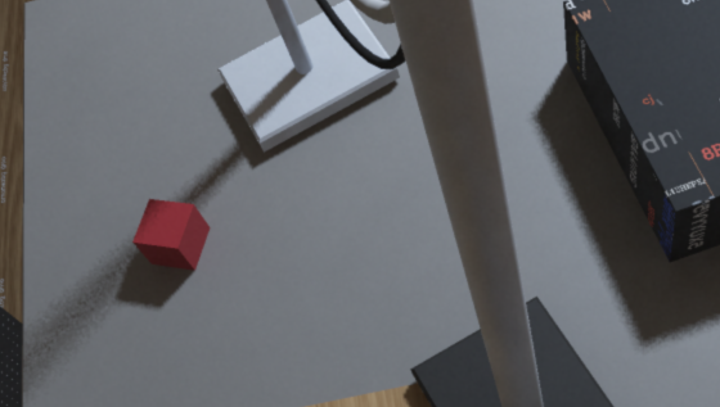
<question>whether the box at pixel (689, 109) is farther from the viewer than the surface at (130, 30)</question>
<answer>no</answer>
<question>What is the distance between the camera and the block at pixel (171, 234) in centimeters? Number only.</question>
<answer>65.7</answer>
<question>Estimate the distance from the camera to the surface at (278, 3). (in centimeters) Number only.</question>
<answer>65.5</answer>
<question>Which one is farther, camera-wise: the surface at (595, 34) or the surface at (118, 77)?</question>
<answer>surface at (118, 77)</answer>
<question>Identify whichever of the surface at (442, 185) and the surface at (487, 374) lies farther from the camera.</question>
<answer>surface at (487, 374)</answer>
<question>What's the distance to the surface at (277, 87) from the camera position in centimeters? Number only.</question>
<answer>71.7</answer>
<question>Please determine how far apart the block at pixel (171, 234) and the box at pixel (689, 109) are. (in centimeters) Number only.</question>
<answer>32.4</answer>
